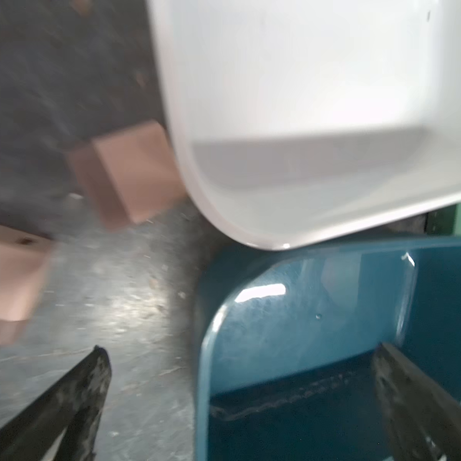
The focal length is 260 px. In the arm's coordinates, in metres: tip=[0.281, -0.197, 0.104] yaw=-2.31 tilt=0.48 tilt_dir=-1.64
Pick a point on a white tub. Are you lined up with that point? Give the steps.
White tub: pixel (348, 112)
Spot straight below the gripper: (216, 332)
Error right in the picture ≈ 0.122 m
Error up in the picture ≈ 0.110 m
Picture right, in the arm's axes = (cos(yaw), sin(yaw)) = (cos(-2.31), sin(-2.31)) = (-0.674, -0.739)
Picture up, in the arm's axes = (-sin(yaw), cos(yaw)) = (0.739, -0.674)
Move = error right × picture right + error up × picture up = 0.122 × (-0.674, -0.739) + 0.110 × (0.739, -0.674) = (-0.001, -0.164) m
Target = tip + move = (0.281, -0.197) + (-0.001, -0.164) = (0.280, -0.361) m
Distance to move = √((-0.001)² + (-0.164)²) = 0.164 m
Lined up (within 0.02 m)? 0.164 ≥ 0.02, so no
